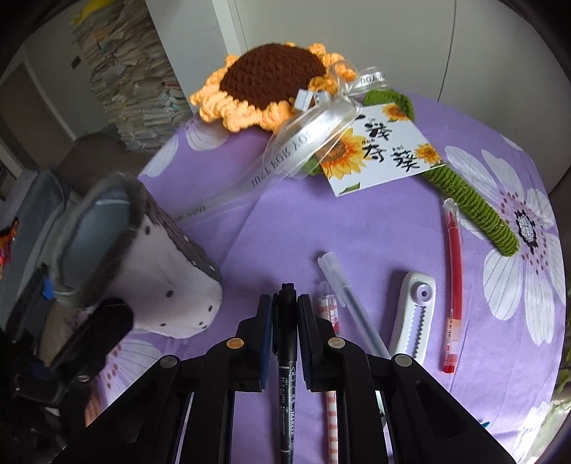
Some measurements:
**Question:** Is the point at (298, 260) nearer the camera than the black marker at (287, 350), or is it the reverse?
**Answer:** Going with the black marker at (287, 350).

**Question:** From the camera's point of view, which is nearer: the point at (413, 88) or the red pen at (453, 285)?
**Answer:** The red pen at (453, 285), it seems.

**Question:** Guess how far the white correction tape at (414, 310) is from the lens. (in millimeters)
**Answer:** 115 millimeters or so.

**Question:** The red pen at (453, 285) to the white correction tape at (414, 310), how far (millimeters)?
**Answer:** The distance is about 47 millimeters.

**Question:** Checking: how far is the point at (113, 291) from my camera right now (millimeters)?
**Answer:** Approximately 68 millimeters.

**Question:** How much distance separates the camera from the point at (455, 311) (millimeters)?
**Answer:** 116 millimeters.

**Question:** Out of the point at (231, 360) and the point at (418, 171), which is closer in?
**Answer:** Pretty sure it's the point at (231, 360).

